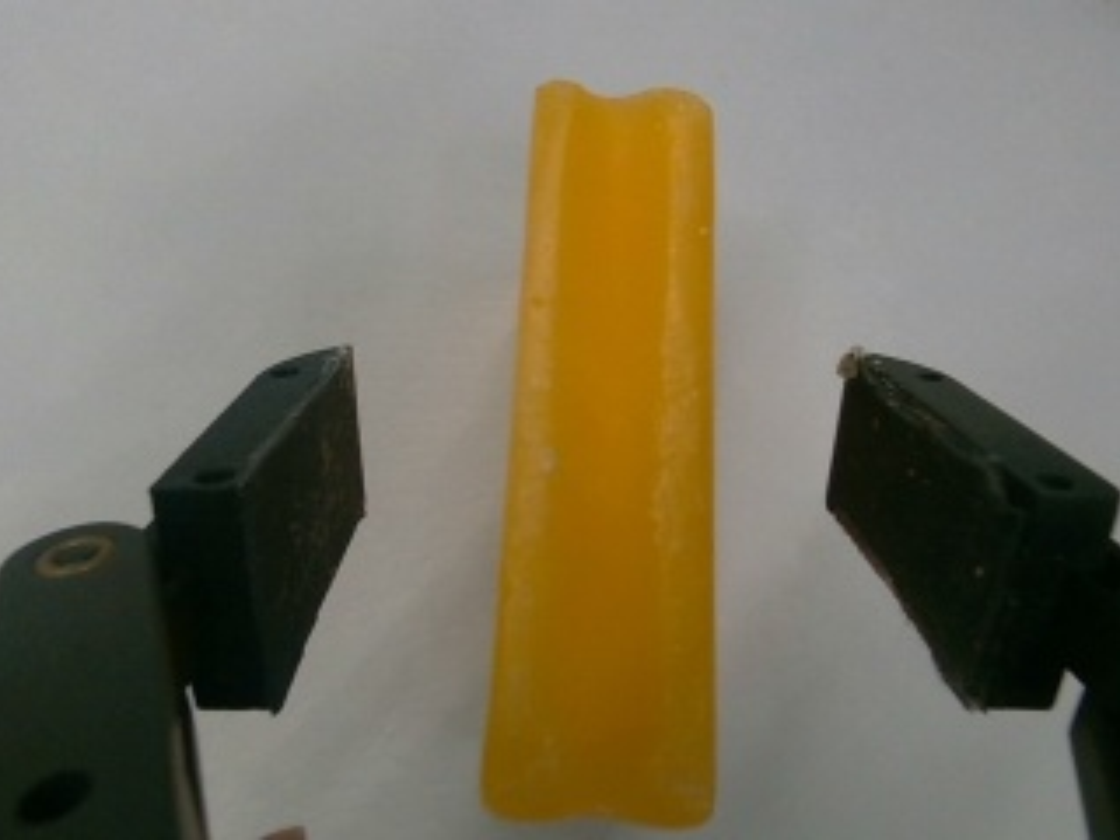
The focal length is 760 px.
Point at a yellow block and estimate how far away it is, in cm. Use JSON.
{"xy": [596, 750], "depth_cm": 9.5}
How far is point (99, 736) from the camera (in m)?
0.053
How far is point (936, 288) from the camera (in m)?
0.188
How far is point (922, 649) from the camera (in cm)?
16.5
